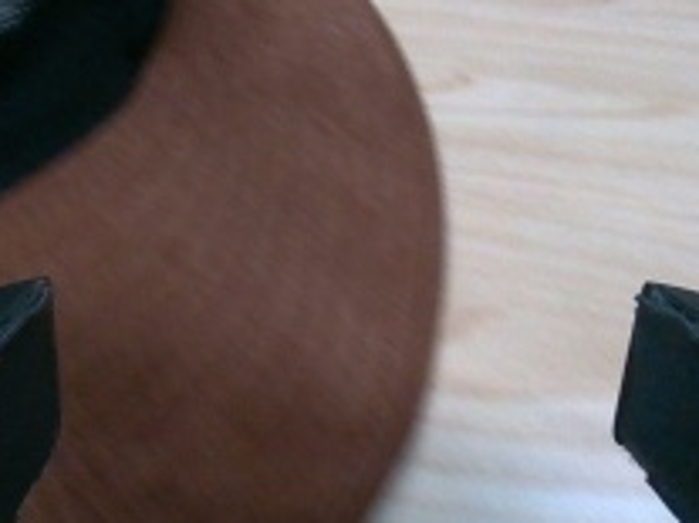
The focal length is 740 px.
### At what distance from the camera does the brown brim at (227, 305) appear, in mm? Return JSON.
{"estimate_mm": 165}

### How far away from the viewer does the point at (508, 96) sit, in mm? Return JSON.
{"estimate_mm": 253}

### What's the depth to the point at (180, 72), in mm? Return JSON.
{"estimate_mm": 193}

